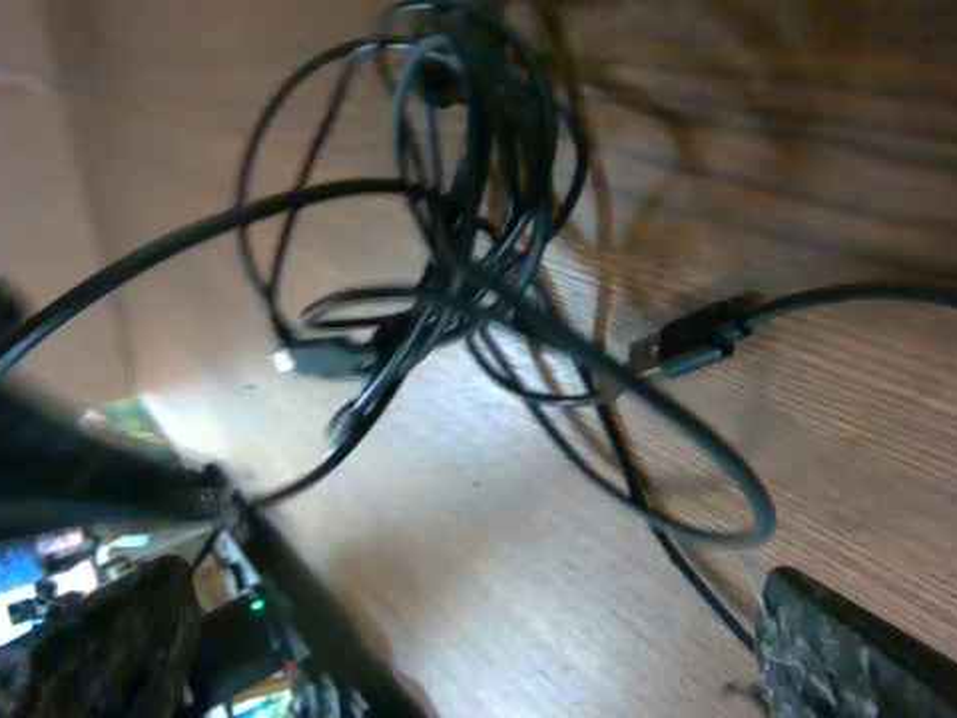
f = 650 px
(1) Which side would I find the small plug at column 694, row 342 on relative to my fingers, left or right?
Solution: right
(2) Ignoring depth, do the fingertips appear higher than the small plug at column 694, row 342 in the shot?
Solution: no
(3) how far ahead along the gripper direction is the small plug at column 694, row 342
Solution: 76 millimeters
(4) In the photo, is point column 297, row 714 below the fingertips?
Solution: yes
